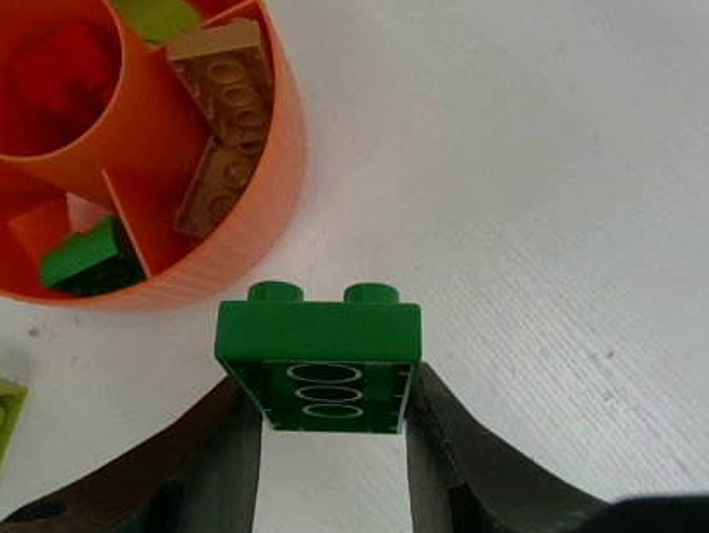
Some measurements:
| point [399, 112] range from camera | 32.5 cm. |
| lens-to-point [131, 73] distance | 21.6 cm. |
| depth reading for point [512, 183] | 31.6 cm. |
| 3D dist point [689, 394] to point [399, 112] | 18.4 cm. |
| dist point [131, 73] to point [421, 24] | 16.3 cm. |
